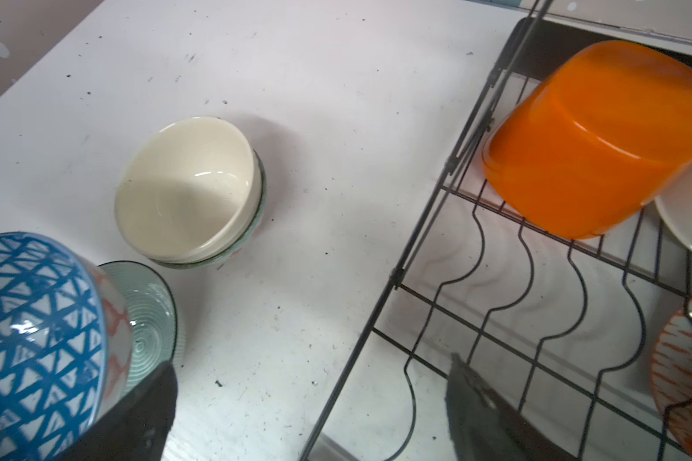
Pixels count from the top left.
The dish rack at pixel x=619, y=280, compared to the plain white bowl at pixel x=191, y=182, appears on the right side in the image.
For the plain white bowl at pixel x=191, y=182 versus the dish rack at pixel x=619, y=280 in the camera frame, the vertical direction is up.
